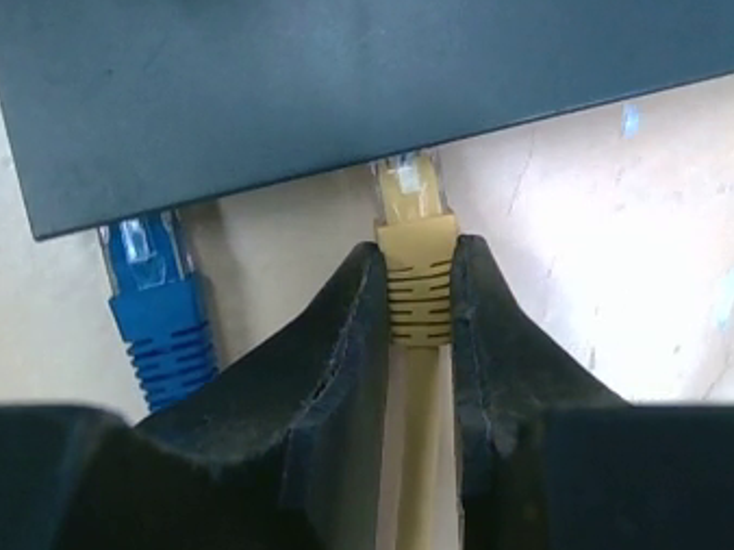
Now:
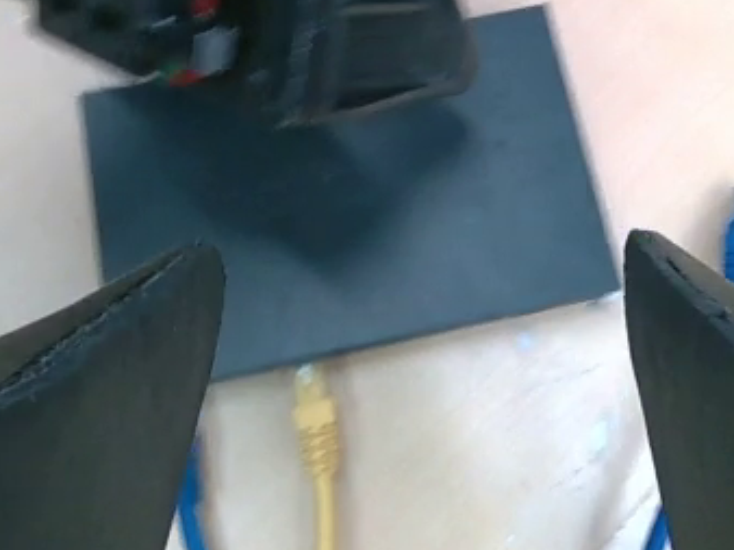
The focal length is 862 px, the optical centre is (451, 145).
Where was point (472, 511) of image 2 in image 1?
hidden
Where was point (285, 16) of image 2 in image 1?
moved
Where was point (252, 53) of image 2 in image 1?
moved
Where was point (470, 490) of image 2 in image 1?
hidden
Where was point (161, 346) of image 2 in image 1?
on the gripper
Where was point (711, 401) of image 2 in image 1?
on the gripper
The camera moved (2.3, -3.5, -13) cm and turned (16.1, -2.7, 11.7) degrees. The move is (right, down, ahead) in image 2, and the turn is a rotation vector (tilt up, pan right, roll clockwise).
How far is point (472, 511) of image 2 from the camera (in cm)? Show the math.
In image 1: hidden, so can't triangulate
Depth by eye: about 26.9 cm
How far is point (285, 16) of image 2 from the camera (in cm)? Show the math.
In image 1: it moved, so can't triangulate
Depth by eye: about 16.4 cm
